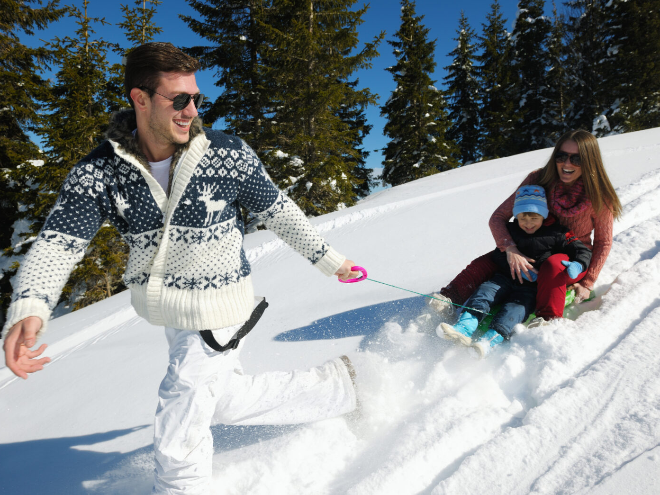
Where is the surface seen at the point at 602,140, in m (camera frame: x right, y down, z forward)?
(5.98, -2.35, 8.93)

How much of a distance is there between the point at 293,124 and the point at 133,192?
42.7ft

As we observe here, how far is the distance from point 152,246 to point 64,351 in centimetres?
290

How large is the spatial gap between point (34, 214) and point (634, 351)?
12842mm

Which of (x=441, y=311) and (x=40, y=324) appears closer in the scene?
(x=40, y=324)

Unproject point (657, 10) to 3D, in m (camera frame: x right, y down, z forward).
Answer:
(15.15, -10.97, 18.87)

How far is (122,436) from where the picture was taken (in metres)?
2.18

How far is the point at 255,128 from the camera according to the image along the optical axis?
14.8 metres

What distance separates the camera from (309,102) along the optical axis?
1324cm

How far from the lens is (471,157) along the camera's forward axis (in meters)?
25.3

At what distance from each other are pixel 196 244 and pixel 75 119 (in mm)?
11346

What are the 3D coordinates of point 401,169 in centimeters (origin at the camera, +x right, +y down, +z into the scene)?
(361, -396, 2065)

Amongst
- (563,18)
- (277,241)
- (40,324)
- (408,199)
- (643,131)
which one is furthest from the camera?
(563,18)

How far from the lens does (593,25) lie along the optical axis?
21.7 m

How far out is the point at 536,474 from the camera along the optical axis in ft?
4.85

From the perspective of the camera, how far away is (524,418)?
1.75m

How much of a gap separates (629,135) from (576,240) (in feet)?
27.9

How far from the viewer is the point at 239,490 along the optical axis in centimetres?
168

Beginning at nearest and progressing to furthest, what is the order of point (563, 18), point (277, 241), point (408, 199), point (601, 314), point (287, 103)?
point (601, 314) < point (277, 241) < point (408, 199) < point (287, 103) < point (563, 18)

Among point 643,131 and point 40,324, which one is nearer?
point 40,324

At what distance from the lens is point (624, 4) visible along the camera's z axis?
19.7 m

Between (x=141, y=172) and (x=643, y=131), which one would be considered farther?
(x=643, y=131)

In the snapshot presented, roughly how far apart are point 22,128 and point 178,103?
46.7 ft
